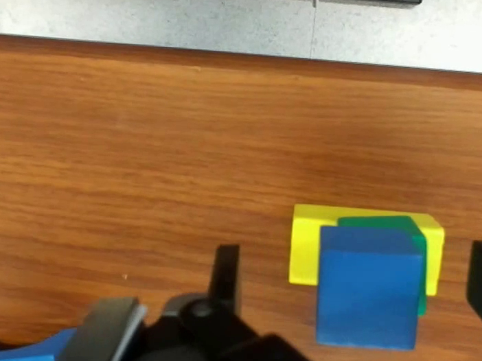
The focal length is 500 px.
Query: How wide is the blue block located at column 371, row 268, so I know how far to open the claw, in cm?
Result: About 3.3 cm.
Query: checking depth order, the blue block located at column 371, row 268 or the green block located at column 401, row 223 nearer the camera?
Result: Pretty sure it's the blue block.
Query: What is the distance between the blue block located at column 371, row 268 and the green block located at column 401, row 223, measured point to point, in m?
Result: Looks like 0.043 m.
